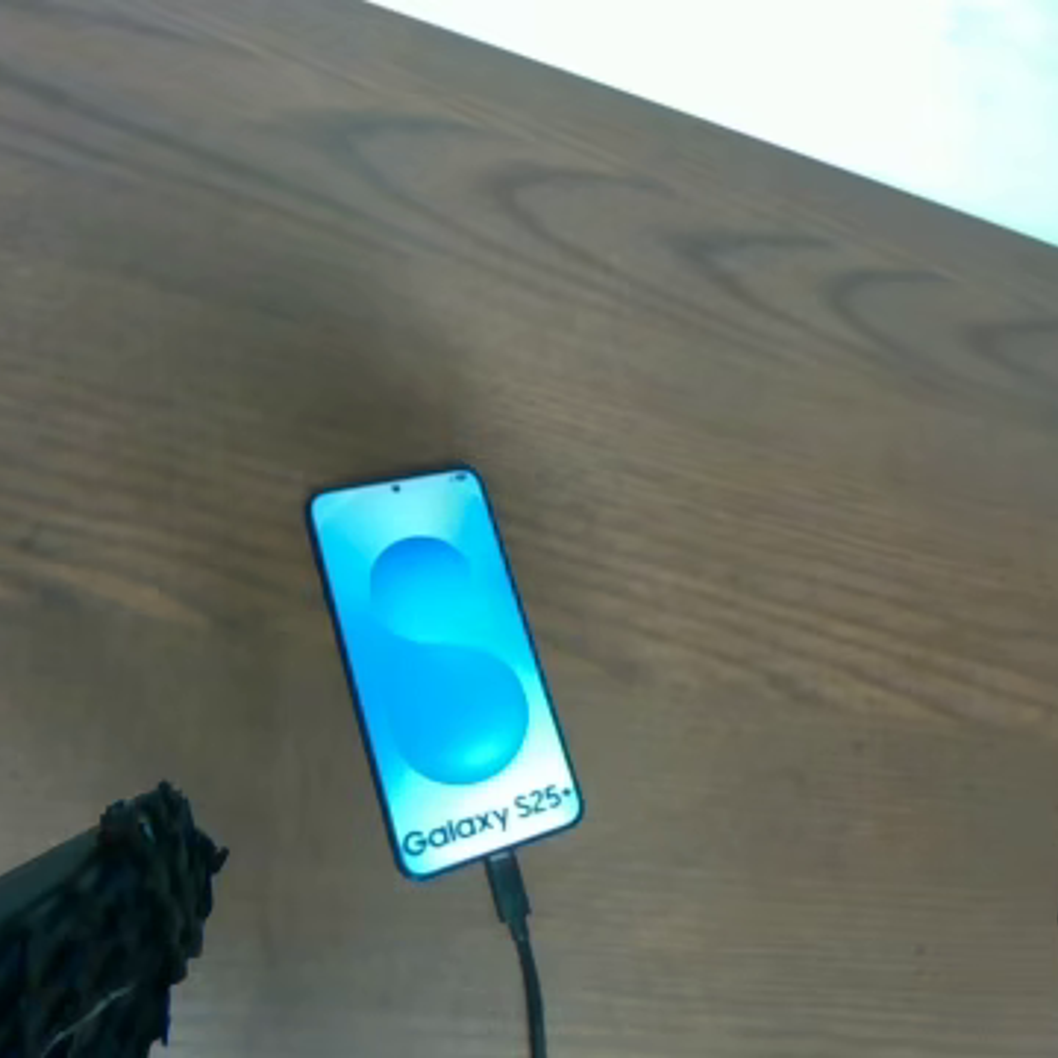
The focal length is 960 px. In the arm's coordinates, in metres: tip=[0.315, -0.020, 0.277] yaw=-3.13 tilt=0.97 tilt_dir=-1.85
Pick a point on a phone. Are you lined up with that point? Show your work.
Phone: at (462, 736)
Spot straight below the gripper: (313, 952)
Error right in the picture ≈ 0.043 m
Error up in the picture ≈ 0.078 m
Picture right, in the arm's axes = (cos(yaw), sin(yaw)) = (cos(-3.13), sin(-3.13)) = (-1.000, -0.012)
Picture up, in the arm's axes = (-sin(yaw), cos(yaw)) = (0.012, -1.000)
Move = error right × picture right + error up × picture up = 0.043 × (-1.000, -0.012) + 0.078 × (0.012, -1.000) = (-0.042, -0.079) m
Target = tip + move = (0.315, -0.020) + (-0.042, -0.079) = (0.273, -0.099) m
Length of the move = √((-0.042)² + (-0.079)²) = 0.089 m
Lined up (within 0.02 m)? 0.089 ≥ 0.02, so no
